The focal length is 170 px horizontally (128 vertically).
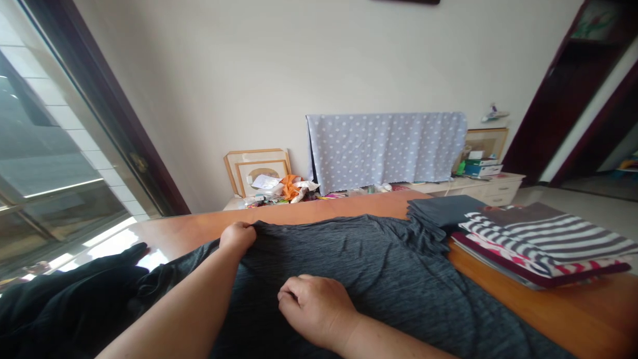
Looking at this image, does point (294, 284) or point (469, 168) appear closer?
point (294, 284)

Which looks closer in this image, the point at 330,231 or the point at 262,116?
the point at 330,231

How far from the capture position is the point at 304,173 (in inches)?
53.88

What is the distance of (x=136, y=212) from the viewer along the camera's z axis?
1.141 meters

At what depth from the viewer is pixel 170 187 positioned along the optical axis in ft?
3.635

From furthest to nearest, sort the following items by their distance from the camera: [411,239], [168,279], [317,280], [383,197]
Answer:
[383,197]
[411,239]
[168,279]
[317,280]

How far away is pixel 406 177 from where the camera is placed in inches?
58.30

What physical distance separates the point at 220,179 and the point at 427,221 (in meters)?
1.435

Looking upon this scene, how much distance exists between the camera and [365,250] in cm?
39.0

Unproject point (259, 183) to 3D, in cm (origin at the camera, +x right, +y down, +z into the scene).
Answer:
(-48.0, 4.4, 132.9)

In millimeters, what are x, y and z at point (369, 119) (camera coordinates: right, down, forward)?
(349, -545, 1177)

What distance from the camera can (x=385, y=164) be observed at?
54.66 inches

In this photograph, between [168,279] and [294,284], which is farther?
[168,279]

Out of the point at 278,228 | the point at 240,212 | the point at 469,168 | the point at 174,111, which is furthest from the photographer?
the point at 469,168

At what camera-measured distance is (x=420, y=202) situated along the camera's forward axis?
513 mm

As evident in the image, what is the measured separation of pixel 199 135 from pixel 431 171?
1940 mm

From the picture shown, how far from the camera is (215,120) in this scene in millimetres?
1217

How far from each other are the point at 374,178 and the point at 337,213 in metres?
0.908

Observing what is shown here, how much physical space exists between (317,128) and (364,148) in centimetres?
41.0

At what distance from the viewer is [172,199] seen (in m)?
1.123

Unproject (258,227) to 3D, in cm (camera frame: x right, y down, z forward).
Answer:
(-18.1, 19.4, 48.5)

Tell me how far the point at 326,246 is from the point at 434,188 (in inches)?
56.27

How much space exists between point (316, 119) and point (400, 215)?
35.17 inches
